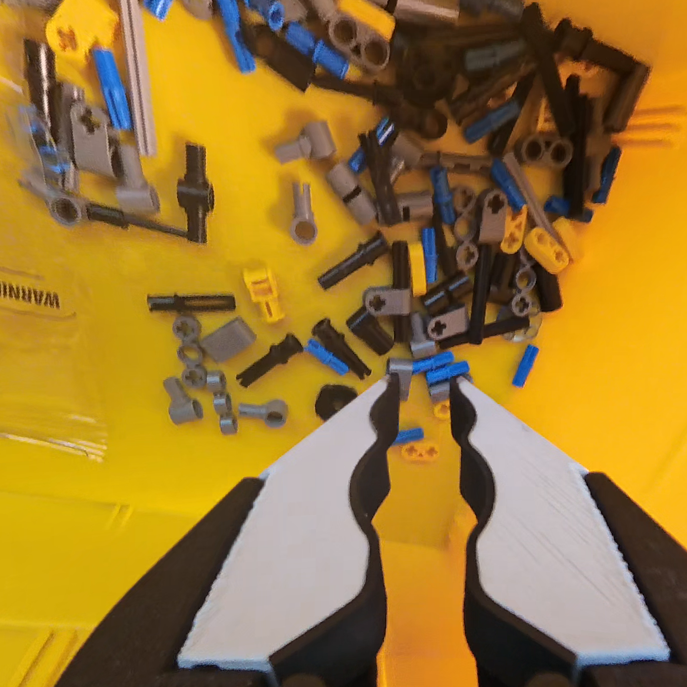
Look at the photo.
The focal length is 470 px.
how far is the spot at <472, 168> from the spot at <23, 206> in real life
12.0 centimeters
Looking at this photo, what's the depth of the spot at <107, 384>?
16.9 centimeters
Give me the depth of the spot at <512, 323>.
15.4 centimeters
